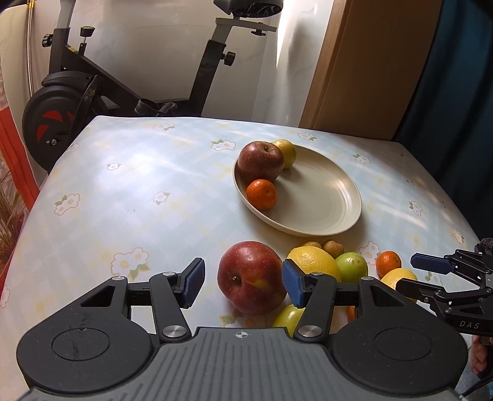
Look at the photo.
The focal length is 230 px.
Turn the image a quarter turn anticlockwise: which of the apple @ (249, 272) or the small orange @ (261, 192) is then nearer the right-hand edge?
The apple.

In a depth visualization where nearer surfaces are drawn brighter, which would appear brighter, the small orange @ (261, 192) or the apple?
The apple.

